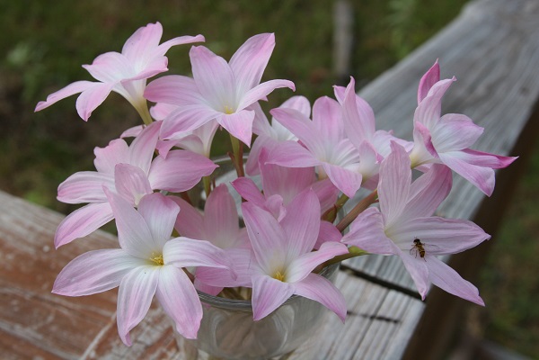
Could you tell me how long the pink striped petal at (440,235) is in the real world (cm)? A rough figure will do. Spell it out.
four centimetres
open gripper how much for the pink flower at (144,267) (cm)? A rough figure will do. Spell it out.
seven centimetres
Can you estimate how wide the flower petal at (94,272) actually is (cm)? A rough figure will do. Spell it out.
two centimetres
What's the depth to the bouquet of pink flowers at (269,188) (cm)? A rough figure will do. Spell it out.
fifty centimetres
